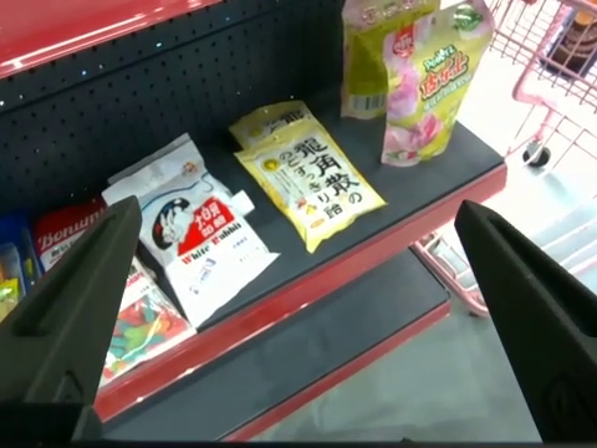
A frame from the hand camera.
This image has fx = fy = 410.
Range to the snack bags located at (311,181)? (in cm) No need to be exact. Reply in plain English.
Along the camera's viewing axis, the snack bags located at (311,181) is 58 cm out.
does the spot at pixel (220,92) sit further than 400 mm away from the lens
Yes
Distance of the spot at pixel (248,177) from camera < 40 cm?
No
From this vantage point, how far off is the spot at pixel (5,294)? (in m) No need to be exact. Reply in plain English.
In this image, the depth of the spot at pixel (5,294) is roughly 0.47 m.
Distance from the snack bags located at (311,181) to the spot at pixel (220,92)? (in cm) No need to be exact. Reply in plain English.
Between the spot at pixel (220,92) and the snack bags located at (311,181), the distance is 20 cm.
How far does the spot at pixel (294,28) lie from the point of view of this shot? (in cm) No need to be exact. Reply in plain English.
The spot at pixel (294,28) appears at a camera distance of 61 cm.
